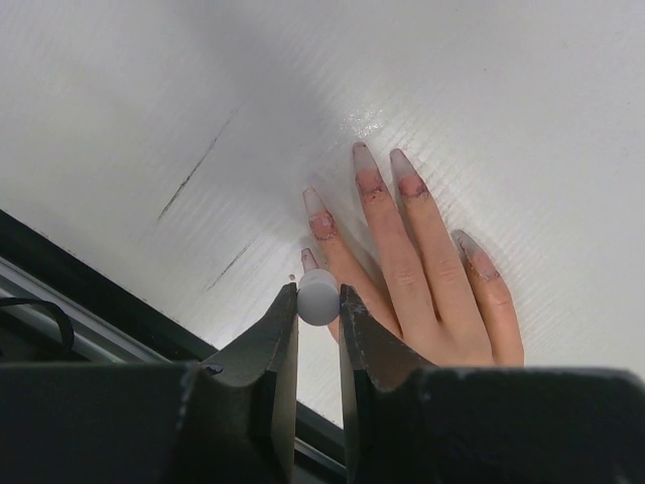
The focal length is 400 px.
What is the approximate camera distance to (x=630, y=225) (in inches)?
7.72

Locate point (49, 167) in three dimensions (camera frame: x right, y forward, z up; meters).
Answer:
(-0.124, 0.176, 0.036)

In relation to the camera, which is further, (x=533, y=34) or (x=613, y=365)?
(x=613, y=365)

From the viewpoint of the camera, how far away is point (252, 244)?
193 mm

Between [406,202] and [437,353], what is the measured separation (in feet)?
0.229

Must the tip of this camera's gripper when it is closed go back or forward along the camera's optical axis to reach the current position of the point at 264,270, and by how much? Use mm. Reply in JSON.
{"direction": "forward", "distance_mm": 49}

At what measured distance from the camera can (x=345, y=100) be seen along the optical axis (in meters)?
0.170

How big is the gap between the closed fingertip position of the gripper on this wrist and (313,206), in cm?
4.8

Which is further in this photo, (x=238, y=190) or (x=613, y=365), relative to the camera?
(x=613, y=365)

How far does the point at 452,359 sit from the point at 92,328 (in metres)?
0.188

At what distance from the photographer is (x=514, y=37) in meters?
0.163

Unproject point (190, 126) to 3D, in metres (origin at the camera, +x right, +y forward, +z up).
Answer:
(-0.058, 0.172, 0.053)

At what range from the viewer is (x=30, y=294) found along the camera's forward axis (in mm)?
204

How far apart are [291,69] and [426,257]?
0.099 m

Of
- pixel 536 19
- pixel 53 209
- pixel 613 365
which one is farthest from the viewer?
pixel 613 365

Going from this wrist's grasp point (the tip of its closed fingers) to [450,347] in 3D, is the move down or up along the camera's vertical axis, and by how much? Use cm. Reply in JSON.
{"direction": "down", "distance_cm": 2.8}

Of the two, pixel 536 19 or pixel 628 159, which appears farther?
pixel 628 159

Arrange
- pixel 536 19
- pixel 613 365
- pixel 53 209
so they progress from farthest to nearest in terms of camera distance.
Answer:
pixel 613 365, pixel 53 209, pixel 536 19

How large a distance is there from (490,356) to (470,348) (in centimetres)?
1.4

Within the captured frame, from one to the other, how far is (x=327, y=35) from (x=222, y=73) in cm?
4.6

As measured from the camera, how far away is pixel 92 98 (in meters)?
0.166

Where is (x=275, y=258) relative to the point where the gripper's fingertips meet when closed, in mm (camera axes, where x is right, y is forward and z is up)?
(-23, 46, 12)

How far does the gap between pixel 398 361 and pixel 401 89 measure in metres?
0.129

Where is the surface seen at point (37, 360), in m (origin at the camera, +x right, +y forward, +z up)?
(-0.153, 0.209, -0.060)

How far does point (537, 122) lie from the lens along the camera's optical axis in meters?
0.176

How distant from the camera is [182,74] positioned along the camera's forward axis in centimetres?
16.4

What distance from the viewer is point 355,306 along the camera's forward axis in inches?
4.66
